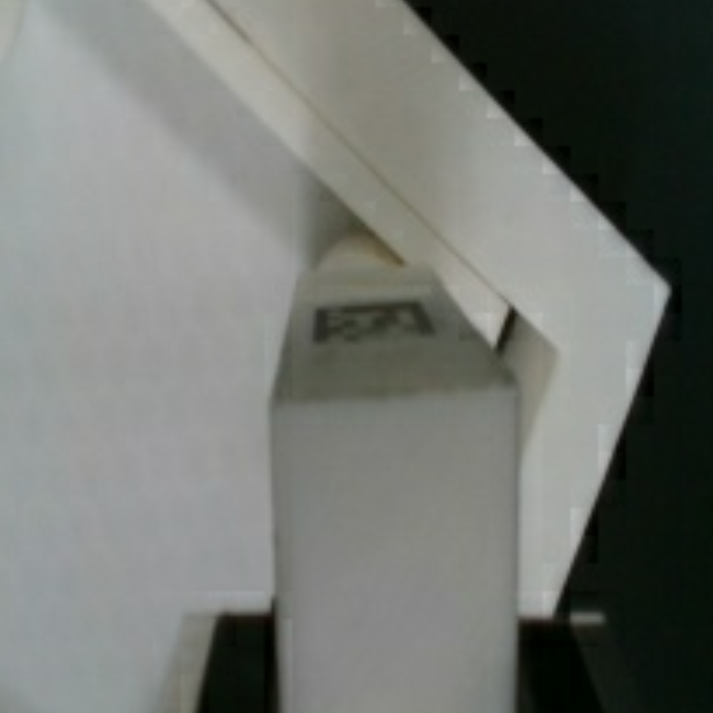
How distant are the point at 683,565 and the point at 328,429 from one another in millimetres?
157

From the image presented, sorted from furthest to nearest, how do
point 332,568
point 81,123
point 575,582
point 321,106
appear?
point 575,582, point 81,123, point 321,106, point 332,568

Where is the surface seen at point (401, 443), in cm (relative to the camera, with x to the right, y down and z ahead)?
(0.5, 0.6, 6.3)

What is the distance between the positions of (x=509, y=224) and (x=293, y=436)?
8.1cm

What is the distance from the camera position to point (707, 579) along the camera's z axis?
0.575 feet

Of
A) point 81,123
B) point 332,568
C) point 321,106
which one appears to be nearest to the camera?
point 332,568

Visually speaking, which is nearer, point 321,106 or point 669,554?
point 321,106

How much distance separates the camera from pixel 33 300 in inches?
5.97

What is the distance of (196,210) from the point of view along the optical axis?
15.0 centimetres

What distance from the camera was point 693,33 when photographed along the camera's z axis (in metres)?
0.151

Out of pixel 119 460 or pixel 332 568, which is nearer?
pixel 332 568

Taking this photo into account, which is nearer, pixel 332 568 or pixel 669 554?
pixel 332 568

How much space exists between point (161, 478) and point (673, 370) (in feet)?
0.500

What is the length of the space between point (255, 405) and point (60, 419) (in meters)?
0.055

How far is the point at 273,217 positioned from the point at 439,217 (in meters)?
0.049

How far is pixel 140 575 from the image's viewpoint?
0.165 m

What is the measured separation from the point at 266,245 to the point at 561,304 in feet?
0.255

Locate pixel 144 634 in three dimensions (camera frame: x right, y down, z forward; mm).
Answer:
(-65, 48, 167)

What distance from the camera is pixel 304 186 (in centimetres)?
15.1

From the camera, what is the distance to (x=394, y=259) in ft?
0.406

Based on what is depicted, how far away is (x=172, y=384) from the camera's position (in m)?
0.157

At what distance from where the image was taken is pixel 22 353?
15.3 cm

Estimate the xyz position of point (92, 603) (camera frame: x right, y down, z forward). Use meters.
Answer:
(-0.079, 0.042, 0.165)
